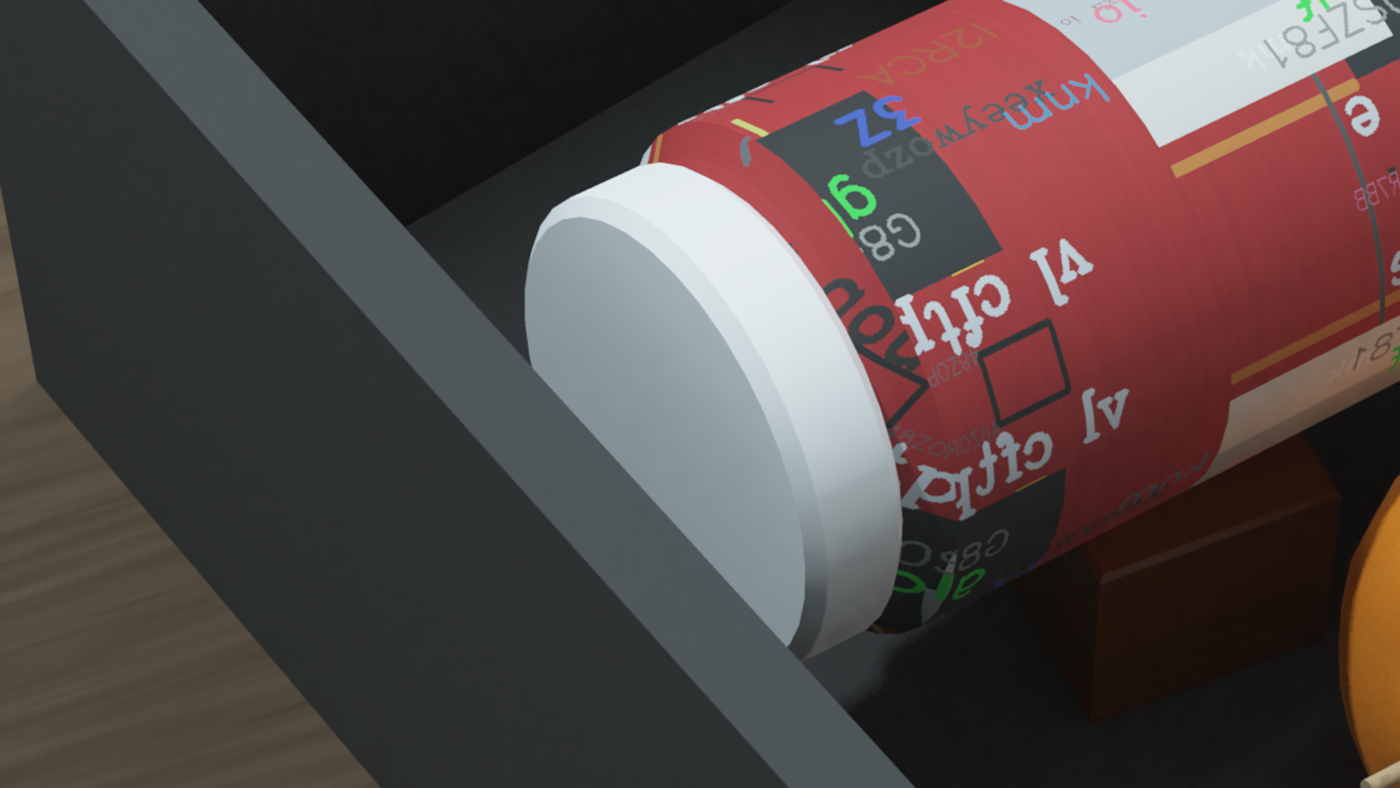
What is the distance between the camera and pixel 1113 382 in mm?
724

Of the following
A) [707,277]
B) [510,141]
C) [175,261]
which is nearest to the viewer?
[707,277]

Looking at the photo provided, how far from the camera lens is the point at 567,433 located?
693 mm

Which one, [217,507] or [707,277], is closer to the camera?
[707,277]

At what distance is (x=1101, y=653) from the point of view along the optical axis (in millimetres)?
791

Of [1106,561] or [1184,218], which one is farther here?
[1106,561]

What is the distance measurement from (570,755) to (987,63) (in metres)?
0.102

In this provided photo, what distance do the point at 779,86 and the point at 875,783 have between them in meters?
0.113

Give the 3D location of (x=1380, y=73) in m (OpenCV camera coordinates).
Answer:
(0.087, -0.041, 0.742)

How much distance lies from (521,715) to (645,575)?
5.9 centimetres

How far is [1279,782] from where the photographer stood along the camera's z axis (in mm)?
800

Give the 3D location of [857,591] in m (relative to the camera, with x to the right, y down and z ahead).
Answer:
(0.020, 0.025, 0.719)

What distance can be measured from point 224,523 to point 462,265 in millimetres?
71

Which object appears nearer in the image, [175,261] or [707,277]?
[707,277]

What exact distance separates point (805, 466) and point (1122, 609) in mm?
93

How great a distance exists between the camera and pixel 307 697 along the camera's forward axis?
81.3 centimetres

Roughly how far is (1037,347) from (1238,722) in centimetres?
10.9

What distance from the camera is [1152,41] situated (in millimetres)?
736

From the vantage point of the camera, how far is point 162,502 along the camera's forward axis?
2.706ft

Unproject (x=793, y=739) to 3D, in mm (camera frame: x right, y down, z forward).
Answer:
(11, 40, 667)

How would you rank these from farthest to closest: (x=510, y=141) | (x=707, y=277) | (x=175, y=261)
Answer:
(x=510, y=141)
(x=175, y=261)
(x=707, y=277)

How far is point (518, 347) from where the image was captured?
2.778 ft

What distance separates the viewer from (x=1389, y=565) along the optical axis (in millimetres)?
747
